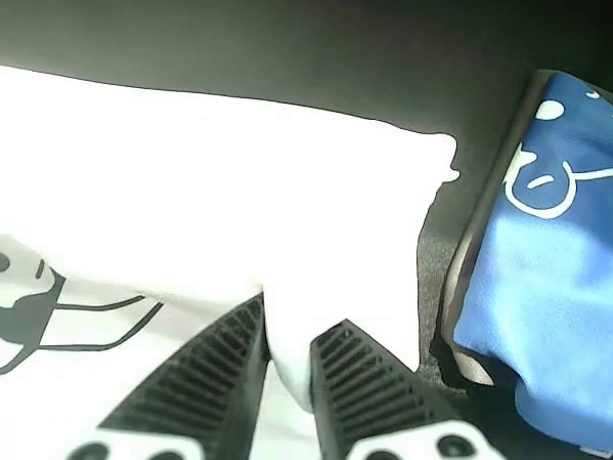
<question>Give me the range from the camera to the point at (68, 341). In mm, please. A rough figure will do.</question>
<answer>207</answer>
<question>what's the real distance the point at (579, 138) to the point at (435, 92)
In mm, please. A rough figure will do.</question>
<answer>68</answer>
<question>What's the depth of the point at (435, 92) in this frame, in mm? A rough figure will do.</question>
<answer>232</answer>
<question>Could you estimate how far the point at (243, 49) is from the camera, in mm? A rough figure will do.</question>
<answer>225</answer>
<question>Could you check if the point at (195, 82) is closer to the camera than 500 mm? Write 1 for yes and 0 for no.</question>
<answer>1</answer>
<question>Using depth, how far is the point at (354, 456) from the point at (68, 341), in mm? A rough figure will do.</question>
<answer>175</answer>
